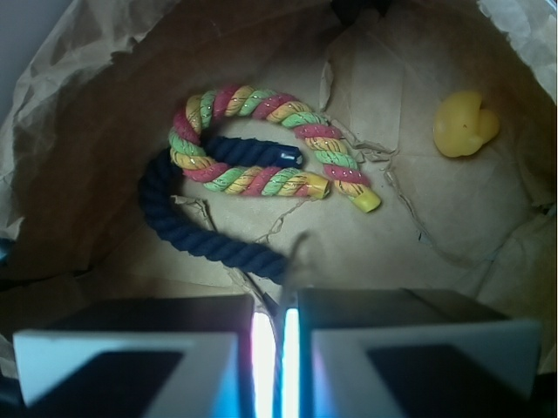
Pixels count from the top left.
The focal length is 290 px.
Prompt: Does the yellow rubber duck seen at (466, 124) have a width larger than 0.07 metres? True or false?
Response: false

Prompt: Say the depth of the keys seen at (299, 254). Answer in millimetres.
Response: I'd say 182 millimetres.

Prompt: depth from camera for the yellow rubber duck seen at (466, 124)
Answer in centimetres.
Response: 14.0 centimetres.

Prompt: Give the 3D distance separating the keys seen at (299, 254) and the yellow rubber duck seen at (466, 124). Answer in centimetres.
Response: 11.6 centimetres or so.

